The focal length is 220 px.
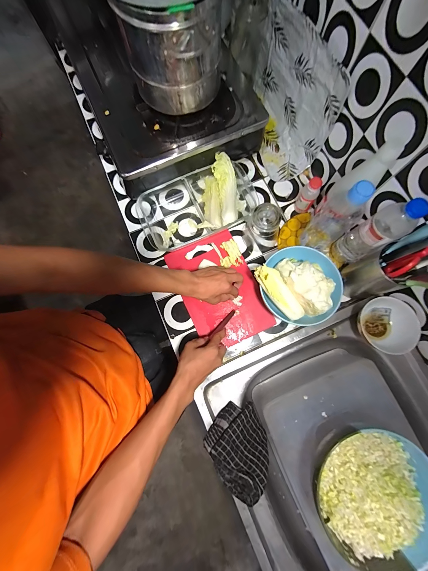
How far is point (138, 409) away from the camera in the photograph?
1.292 feet

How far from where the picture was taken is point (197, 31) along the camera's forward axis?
0.355m

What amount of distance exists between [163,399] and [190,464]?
1.039m

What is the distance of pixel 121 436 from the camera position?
367 mm

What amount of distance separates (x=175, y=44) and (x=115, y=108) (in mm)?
377

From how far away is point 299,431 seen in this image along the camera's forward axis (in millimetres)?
463

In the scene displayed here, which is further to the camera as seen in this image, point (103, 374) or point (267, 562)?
point (267, 562)

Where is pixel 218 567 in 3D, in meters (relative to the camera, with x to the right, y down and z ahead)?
(0.024, 1.292, 1.044)

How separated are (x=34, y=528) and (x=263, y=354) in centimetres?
41.8

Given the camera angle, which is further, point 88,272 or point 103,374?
point 103,374

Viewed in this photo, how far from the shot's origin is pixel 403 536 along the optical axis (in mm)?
349

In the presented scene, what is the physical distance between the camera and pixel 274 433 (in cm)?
46.4

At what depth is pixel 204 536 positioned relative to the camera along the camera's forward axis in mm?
1080

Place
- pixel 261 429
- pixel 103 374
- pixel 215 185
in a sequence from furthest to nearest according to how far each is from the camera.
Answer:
1. pixel 215 185
2. pixel 261 429
3. pixel 103 374

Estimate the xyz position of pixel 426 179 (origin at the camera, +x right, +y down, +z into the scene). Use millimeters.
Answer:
(340, -170, 353)

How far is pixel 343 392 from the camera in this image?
1.525ft

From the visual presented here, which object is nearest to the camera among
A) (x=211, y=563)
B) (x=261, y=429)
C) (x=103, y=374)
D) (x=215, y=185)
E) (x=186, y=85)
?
(x=103, y=374)

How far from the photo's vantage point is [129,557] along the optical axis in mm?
1074

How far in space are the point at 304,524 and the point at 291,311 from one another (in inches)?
20.19

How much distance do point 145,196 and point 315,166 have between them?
1.460 feet

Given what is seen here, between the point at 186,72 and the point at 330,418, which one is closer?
the point at 186,72

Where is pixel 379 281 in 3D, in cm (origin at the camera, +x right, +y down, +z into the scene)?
(32.8, -0.7, 44.1)

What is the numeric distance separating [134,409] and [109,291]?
0.203 m
